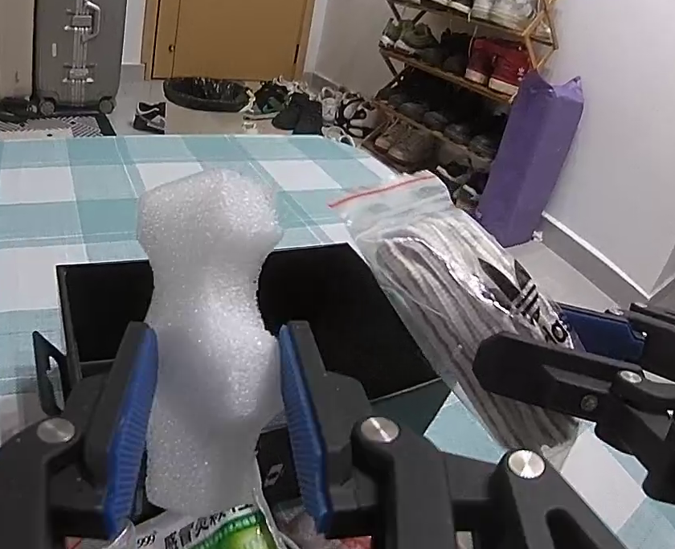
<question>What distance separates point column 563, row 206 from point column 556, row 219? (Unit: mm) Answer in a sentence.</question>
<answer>From point column 563, row 206 to point column 556, row 219 it is 54 millimetres.</answer>
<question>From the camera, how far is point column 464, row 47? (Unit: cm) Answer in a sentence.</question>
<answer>Point column 464, row 47 sits 154.8 centimetres from the camera.</answer>
